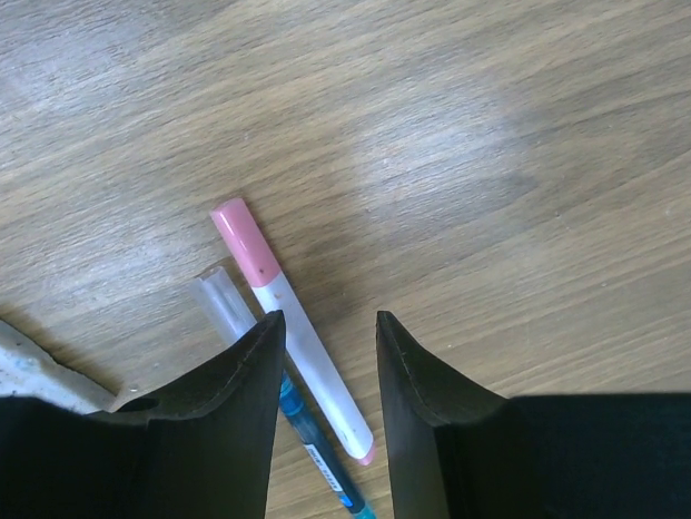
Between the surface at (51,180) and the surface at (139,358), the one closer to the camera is the surface at (51,180).
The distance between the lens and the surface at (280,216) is 16 cm.
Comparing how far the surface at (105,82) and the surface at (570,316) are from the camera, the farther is the surface at (570,316).
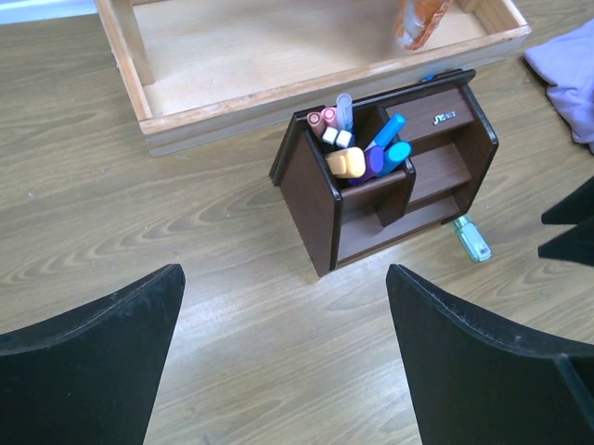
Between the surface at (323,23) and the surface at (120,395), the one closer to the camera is the surface at (120,395).
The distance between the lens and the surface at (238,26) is 50 cm.
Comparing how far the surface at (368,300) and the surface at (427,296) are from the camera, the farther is the surface at (368,300).
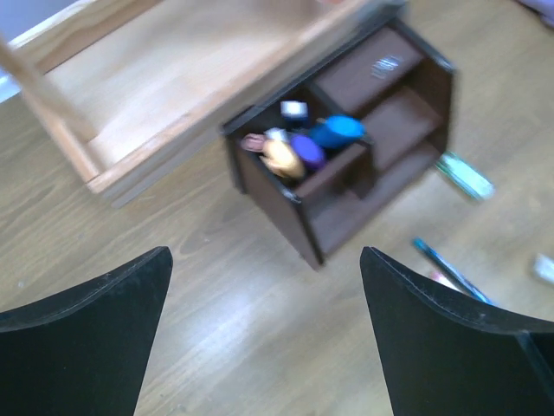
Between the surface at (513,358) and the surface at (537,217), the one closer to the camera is the surface at (513,358).
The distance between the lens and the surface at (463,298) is 9 cm.
